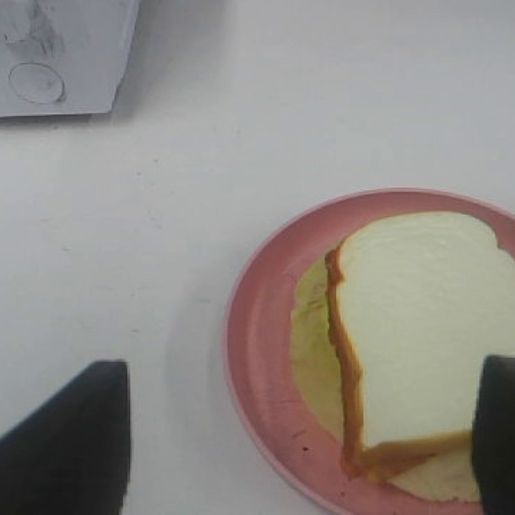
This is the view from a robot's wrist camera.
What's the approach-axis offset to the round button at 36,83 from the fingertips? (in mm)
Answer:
405 mm.
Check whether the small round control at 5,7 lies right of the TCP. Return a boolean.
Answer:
False
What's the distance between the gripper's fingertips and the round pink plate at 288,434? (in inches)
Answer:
10.2 in.
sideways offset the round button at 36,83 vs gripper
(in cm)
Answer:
Left 17.6 cm.
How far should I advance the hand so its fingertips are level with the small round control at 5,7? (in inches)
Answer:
14.1 in.
